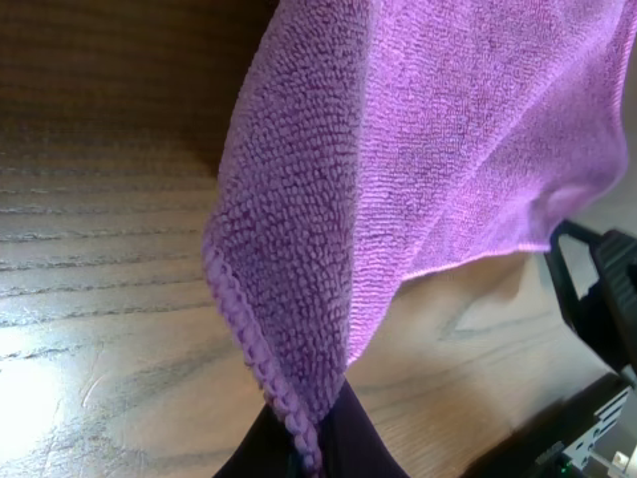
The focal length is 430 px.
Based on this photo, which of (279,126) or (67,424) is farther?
(67,424)

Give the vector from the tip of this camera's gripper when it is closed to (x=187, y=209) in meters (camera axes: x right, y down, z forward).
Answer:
(-0.038, -0.043, 0.039)

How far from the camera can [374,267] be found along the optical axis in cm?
16.3

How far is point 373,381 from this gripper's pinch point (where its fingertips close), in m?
0.14

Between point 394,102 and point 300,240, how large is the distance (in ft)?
0.30

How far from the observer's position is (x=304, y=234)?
0.08m

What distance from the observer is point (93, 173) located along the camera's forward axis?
0.377ft

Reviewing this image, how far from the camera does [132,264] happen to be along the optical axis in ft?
0.43

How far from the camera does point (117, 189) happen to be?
0.394 ft

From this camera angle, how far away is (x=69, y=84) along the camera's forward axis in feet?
0.34

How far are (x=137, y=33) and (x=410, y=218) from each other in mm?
113

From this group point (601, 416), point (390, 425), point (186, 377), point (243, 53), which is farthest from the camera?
point (601, 416)

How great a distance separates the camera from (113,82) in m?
0.11

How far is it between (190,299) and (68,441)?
0.196ft

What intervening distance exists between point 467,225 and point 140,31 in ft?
0.53

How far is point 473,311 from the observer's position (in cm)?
26.6

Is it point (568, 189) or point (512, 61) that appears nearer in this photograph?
point (512, 61)

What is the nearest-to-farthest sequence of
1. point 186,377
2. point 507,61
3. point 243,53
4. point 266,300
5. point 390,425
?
point 266,300 < point 243,53 < point 186,377 < point 507,61 < point 390,425

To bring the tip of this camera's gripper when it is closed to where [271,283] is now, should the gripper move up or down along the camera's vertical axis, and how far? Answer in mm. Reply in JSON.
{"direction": "up", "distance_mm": 26}

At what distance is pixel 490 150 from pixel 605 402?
410mm

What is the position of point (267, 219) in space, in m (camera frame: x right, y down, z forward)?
(-0.010, -0.004, 0.080)

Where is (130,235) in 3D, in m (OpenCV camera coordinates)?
(-0.056, -0.001, 0.127)

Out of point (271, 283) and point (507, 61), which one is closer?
point (271, 283)

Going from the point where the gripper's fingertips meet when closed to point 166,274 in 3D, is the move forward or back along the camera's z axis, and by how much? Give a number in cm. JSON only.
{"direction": "forward", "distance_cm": 4.3}

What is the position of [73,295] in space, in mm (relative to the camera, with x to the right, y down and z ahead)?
(-71, 16, 123)

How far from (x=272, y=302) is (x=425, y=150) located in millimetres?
112

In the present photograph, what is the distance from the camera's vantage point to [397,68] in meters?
0.15
